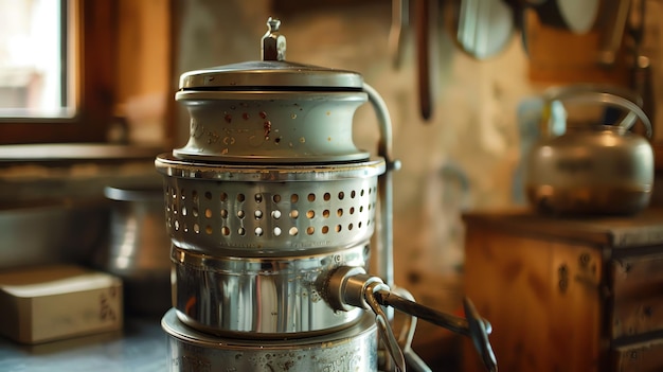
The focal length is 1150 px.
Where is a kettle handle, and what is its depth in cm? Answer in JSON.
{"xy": [596, 100], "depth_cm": 178.8}
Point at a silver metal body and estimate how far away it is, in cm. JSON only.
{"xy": [268, 206], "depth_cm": 111.8}
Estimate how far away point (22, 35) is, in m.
1.808
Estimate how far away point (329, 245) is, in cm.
114.4
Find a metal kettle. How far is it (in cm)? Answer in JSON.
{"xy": [591, 161], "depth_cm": 173.9}
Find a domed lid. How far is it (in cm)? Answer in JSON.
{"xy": [270, 72], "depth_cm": 112.5}
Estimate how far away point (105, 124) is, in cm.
188.2
